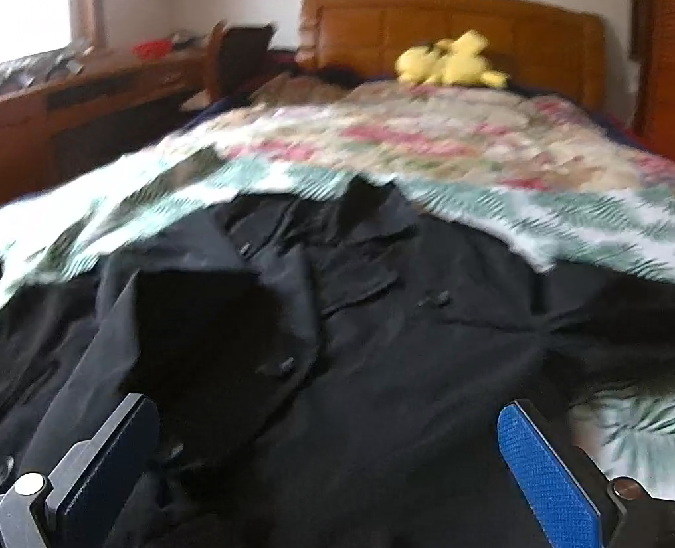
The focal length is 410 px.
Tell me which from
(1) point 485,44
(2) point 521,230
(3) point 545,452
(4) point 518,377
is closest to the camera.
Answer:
(3) point 545,452

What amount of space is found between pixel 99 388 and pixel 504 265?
0.360 meters

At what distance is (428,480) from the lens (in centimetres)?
19.7

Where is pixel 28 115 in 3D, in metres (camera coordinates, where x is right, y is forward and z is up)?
(-1.002, 0.976, 0.525)

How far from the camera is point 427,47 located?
1.540m

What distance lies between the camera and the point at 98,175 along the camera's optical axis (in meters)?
0.757

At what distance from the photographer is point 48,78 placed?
117.5cm

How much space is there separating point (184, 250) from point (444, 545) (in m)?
0.372

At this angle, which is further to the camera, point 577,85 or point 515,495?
point 577,85

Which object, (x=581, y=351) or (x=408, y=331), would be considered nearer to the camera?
(x=581, y=351)

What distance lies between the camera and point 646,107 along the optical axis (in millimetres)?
1139

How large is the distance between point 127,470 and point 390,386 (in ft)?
0.676

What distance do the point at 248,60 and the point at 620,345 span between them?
1589mm

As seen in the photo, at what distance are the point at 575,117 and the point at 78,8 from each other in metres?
2.292

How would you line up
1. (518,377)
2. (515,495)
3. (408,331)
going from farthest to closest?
(408,331) → (518,377) → (515,495)

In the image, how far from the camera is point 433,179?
682mm

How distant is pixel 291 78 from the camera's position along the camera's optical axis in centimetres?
158.9

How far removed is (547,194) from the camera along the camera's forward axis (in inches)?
24.27

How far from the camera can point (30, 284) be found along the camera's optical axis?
0.306 meters

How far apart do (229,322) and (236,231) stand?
17.8 centimetres

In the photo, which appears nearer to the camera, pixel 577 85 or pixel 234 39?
pixel 234 39

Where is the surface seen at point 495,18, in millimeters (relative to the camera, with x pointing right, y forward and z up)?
(710, 1465, 1135)

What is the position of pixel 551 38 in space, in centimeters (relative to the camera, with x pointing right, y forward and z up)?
(95.6, 141.4, 104.8)
